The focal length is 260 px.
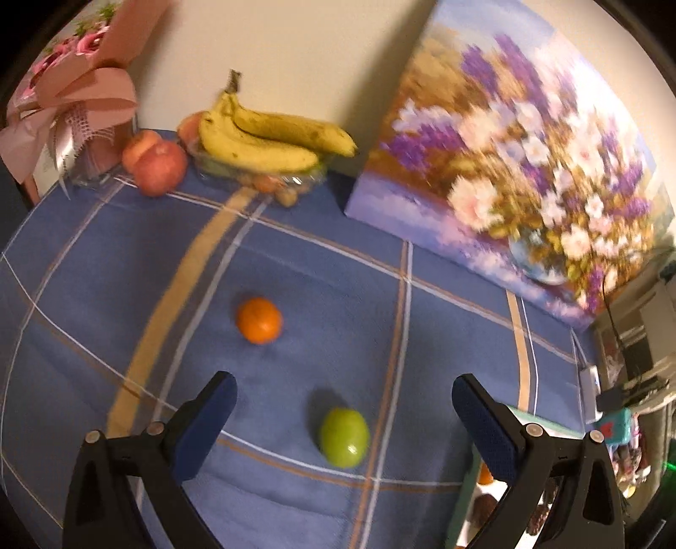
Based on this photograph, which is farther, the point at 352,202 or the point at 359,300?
the point at 352,202

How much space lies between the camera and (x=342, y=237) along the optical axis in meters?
0.311

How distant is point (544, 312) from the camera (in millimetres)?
389

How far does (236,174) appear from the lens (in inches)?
11.38

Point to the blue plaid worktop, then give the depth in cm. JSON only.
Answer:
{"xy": [296, 262], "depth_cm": 27.3}

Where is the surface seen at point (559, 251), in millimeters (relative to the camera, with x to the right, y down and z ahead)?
(345, -73, 300)

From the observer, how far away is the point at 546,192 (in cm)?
24.9

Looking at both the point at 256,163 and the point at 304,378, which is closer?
the point at 304,378

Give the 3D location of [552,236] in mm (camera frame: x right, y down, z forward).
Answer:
(318, -92, 288)

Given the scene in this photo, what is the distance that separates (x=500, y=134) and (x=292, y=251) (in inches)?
11.28

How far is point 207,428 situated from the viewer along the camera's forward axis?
75mm

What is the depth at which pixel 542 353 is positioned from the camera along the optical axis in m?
0.328

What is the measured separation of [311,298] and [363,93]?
0.284 m

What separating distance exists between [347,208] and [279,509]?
1.120ft

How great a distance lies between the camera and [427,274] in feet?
1.067

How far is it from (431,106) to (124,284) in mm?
380

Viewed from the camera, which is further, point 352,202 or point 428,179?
point 352,202

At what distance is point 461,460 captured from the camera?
21.6cm
